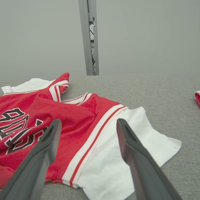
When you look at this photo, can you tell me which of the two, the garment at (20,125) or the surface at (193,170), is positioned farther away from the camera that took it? The garment at (20,125).
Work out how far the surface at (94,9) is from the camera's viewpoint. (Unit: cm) 59.7 cm.
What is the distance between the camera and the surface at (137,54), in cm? 68.7 cm.
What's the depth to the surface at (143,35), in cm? 64.4 cm.
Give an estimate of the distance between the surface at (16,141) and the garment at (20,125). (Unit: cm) 5.0 cm.
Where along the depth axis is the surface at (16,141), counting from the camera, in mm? 174 mm.
